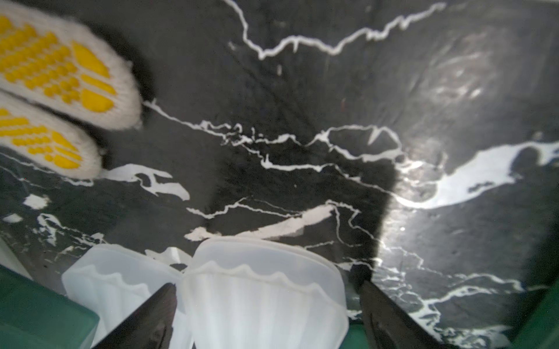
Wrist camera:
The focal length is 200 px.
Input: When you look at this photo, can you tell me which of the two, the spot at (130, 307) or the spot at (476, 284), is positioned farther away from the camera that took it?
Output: I think the spot at (130, 307).
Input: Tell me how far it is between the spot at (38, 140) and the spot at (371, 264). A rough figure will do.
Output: Approximately 148 mm.
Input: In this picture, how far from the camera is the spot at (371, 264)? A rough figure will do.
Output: Looks like 88 mm.
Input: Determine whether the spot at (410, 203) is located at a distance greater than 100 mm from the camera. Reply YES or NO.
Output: NO
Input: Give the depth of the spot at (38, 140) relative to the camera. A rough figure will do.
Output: Depth: 78 mm.
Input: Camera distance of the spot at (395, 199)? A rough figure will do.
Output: Looks like 71 mm.
